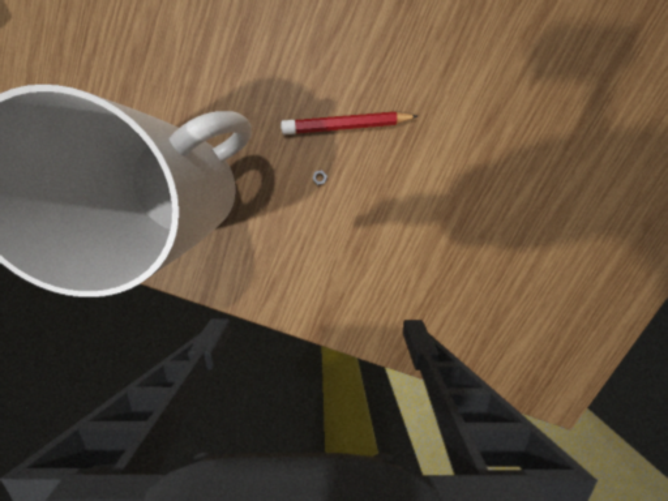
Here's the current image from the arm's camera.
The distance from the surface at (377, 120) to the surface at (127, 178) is 18.6cm.
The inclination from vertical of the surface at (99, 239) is 2 deg.
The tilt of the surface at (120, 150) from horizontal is 86 deg.
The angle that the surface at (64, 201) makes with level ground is 88 deg.
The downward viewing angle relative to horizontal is 75 deg.
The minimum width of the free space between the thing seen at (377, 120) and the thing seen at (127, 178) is 3.0cm.
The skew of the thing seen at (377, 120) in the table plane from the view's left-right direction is 5 deg.
